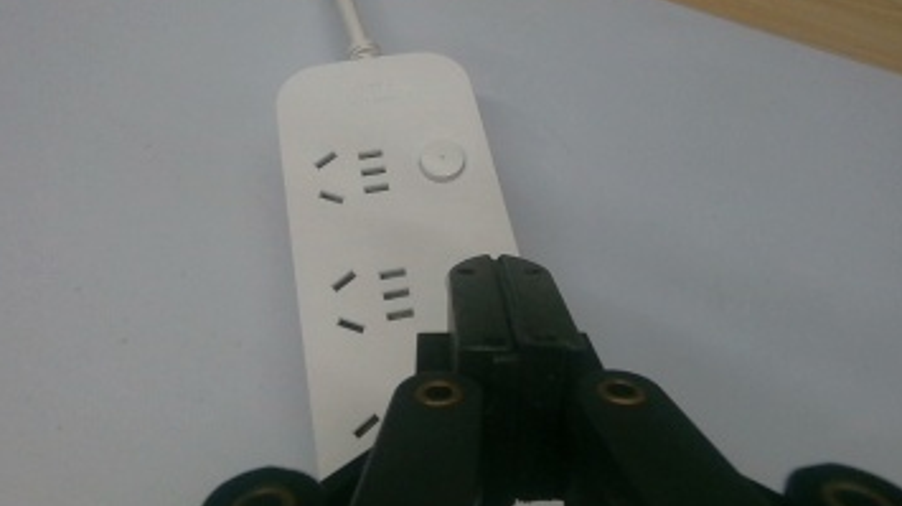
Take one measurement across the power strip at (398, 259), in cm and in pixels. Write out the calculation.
Actual size ≈ 6.5 cm
Edge pixels: (296, 272), (513, 246)
Size in pixels = √((513 - 296)² + (272 - 246)²) = 219 px
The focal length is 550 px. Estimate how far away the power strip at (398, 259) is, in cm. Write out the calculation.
Distance = focal length × actual size / size in pixels = 550 × 6.5 / 219 = 16.3 cm
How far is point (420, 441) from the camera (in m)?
0.06
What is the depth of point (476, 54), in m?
0.24
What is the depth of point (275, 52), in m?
0.23
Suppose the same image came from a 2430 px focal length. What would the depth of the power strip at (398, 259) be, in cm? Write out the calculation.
Distance = focal length × actual size / size in pixels = 2430 × 6.5 / 219 = 72.1 cm
